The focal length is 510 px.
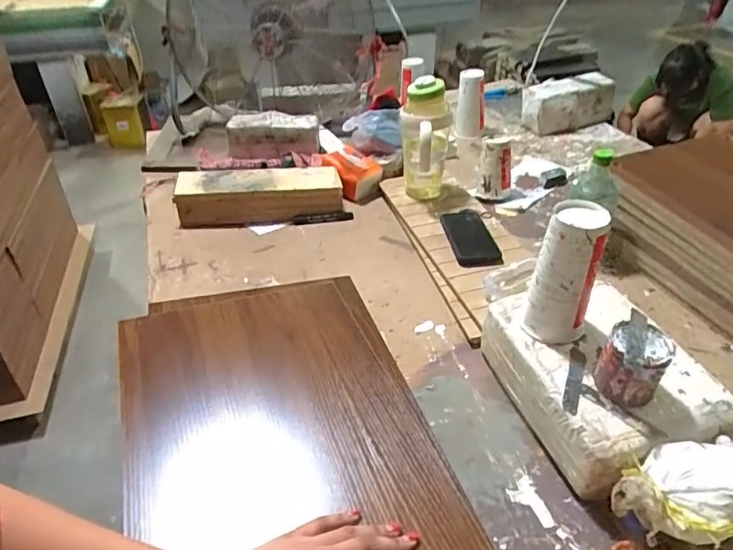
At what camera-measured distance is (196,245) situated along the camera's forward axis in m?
1.05

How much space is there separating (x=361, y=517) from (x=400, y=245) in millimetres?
637

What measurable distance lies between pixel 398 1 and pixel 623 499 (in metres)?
2.56

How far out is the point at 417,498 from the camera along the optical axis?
0.54m

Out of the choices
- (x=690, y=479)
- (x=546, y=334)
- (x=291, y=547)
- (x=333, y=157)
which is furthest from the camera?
(x=333, y=157)

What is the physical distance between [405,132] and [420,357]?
0.52 metres

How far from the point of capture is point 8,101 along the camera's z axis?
1.87 meters

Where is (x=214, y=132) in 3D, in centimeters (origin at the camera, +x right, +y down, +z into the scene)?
(-46.8, -44.1, 157.6)

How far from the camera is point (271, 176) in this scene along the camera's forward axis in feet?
3.83

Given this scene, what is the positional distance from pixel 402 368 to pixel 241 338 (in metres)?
0.24

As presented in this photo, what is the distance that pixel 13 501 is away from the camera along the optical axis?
1.214 ft

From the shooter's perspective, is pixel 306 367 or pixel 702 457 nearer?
pixel 702 457

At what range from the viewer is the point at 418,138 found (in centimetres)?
108.0

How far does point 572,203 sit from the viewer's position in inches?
23.79

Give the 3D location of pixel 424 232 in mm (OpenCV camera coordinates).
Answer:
(120, -88, 1047)

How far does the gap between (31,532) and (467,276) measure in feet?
2.30

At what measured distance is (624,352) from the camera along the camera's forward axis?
544mm

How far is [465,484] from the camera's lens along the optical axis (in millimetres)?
616

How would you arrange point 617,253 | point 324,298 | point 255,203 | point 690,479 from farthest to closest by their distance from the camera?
point 255,203 > point 617,253 > point 324,298 > point 690,479

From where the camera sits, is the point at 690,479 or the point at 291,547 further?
the point at 690,479

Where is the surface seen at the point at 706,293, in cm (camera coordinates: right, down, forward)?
(54.7, 3.0, 82.0)

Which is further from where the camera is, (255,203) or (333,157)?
(333,157)

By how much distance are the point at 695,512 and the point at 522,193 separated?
33.65 inches
